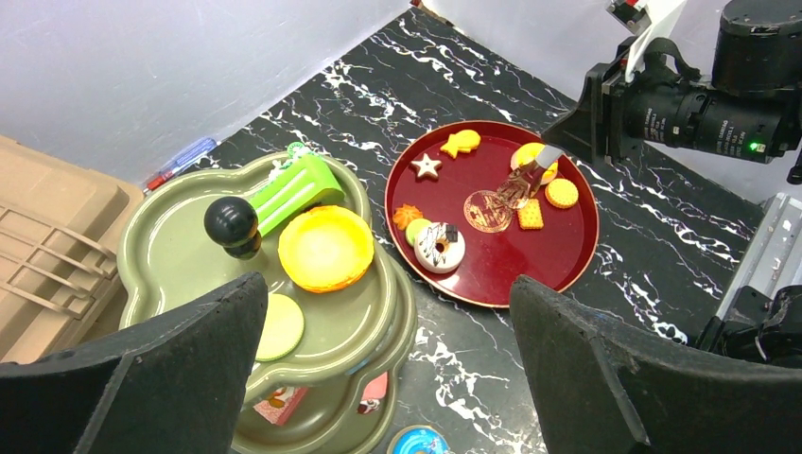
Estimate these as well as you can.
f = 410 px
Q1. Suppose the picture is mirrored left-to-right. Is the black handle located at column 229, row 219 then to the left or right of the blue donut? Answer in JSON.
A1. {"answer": "right"}

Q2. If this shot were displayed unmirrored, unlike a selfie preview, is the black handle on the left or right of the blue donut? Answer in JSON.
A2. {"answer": "left"}

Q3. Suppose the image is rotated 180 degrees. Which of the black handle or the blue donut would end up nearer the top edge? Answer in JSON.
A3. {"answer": "the blue donut"}

